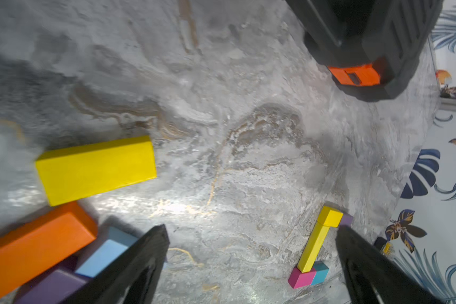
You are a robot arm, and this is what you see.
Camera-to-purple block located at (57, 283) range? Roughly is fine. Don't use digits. one hundred twenty-three millimetres
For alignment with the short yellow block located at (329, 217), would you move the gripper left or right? right
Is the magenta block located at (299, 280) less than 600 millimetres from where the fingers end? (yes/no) yes
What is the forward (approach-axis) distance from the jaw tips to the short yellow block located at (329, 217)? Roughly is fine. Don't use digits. one hundred sixty-seven millimetres
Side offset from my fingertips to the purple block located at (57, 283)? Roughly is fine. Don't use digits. one hundred thirty-four millimetres left
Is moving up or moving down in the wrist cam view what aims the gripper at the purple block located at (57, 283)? down
